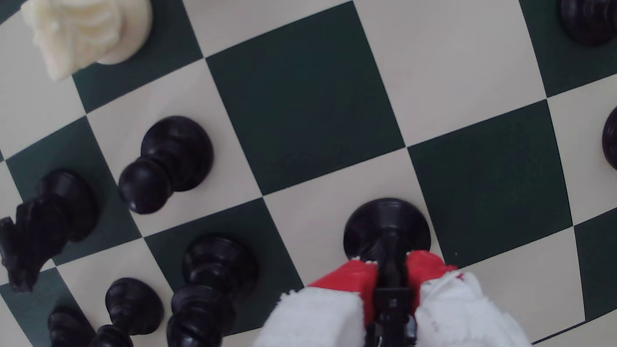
Between the spot at (41, 263) and the spot at (165, 246), the more distant from the lens is the spot at (165, 246).
The distance between the lens and the spot at (230, 310) is 11 centimetres.
The photo places the spot at (122, 131) at a depth of 13 centimetres.
Going straight from the spot at (41, 263) to the spot at (351, 166) covers 8 centimetres.
Measured from the camera, the spot at (351, 166) is 13 centimetres away.
The spot at (138, 277) sits 14 centimetres from the camera.
Measured from the camera, the spot at (374, 215) is 13 centimetres away.
